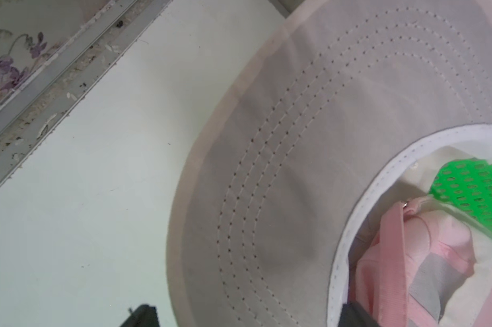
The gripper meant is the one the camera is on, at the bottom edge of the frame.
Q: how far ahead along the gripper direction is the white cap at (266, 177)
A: 24 millimeters
